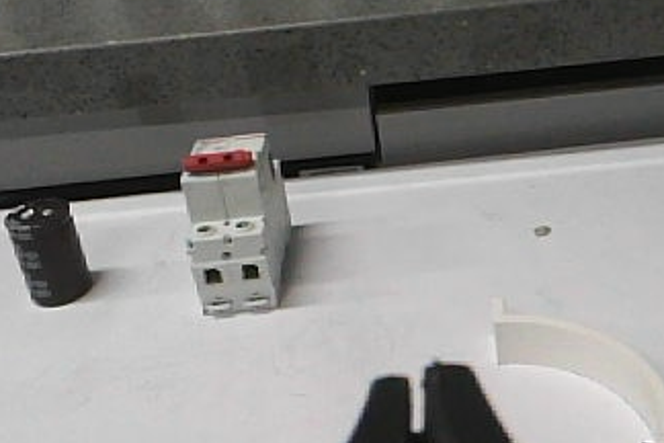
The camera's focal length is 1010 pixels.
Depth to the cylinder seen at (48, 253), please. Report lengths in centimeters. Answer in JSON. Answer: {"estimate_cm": 48.9}
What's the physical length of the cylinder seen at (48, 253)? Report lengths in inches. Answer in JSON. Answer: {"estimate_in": 2.1}
